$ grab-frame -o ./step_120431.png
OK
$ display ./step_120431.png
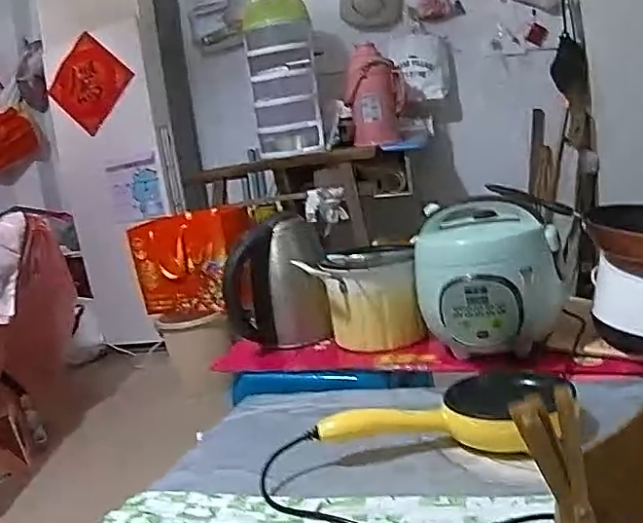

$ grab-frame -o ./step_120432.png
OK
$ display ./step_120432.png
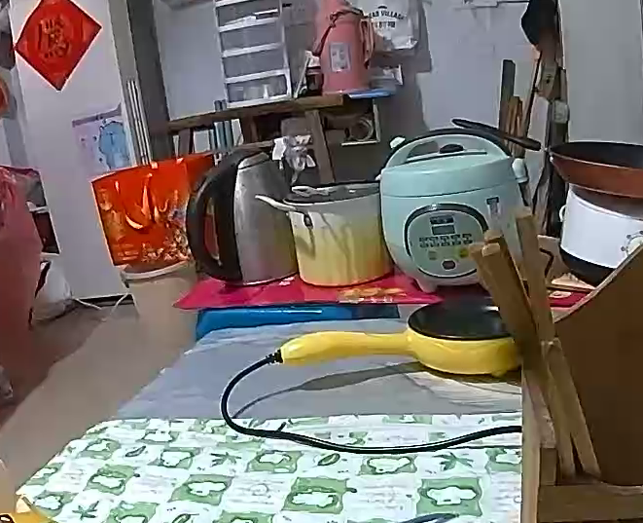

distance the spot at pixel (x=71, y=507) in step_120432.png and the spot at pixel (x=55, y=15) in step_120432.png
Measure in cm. The distance is about 230 cm.
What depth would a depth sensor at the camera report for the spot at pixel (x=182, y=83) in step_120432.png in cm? About 249 cm from the camera.
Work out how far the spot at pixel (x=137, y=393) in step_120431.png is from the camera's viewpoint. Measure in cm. It's about 214 cm away.
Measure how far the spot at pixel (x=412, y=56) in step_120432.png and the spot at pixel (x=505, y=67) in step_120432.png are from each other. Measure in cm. Somewhere around 36 cm.
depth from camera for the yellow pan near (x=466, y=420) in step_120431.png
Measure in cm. Close to 58 cm.
